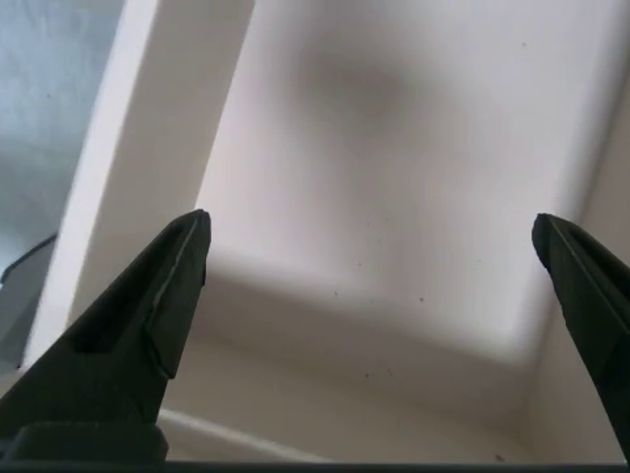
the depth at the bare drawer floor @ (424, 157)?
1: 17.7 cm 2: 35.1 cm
2: 35.1 cm
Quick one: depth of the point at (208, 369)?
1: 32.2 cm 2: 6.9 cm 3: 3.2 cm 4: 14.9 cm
1: 32.2 cm
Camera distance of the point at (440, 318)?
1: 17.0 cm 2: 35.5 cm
2: 35.5 cm
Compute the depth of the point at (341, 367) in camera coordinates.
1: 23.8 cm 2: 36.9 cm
2: 36.9 cm
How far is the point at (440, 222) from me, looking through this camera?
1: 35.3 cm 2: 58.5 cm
1: 35.3 cm
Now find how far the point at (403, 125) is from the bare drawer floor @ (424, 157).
3.2 cm
